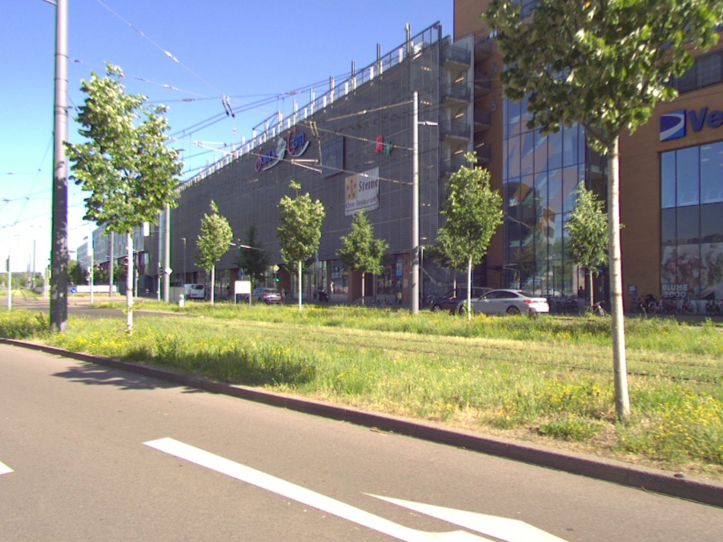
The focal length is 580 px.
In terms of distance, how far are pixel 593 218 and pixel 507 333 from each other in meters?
15.8

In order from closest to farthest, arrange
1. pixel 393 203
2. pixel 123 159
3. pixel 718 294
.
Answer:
pixel 123 159
pixel 718 294
pixel 393 203

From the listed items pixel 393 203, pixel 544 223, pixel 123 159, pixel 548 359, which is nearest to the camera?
pixel 548 359

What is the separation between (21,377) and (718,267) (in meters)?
36.2

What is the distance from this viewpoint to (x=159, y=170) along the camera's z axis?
13410mm

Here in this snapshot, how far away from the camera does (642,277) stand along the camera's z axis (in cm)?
3757

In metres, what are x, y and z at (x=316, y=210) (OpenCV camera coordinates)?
(-2.21, -3.02, 30.01)

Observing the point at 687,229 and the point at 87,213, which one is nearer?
the point at 87,213

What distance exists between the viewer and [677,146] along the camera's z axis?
3562 centimetres

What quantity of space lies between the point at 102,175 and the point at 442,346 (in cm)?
898

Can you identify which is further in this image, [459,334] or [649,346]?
[459,334]

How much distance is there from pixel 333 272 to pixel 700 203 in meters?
40.0

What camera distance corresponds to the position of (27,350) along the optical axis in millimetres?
13880

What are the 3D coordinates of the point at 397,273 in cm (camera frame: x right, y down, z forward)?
(349, 27, 5434)

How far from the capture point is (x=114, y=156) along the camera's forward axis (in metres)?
13.3

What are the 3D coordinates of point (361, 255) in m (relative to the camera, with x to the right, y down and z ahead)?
(0.12, -1.15, 44.44)

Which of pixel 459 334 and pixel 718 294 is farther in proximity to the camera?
pixel 718 294

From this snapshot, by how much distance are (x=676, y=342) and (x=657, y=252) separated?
25363 millimetres

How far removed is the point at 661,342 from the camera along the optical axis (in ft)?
48.5

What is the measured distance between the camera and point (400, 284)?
2143 inches

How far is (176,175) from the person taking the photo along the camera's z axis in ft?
45.4

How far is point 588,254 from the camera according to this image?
29.4 m

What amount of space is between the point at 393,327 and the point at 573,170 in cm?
2418
